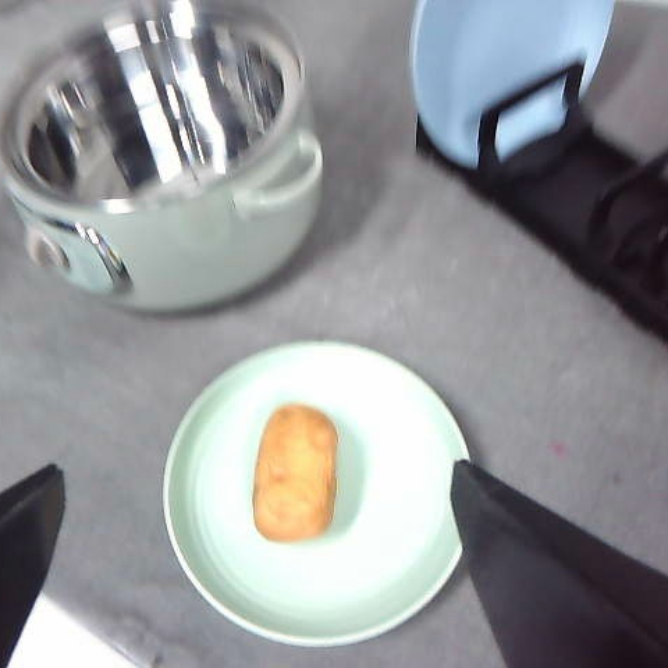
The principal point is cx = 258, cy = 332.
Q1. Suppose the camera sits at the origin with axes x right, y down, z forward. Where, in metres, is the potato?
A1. (0.021, 0.095, 0.376)

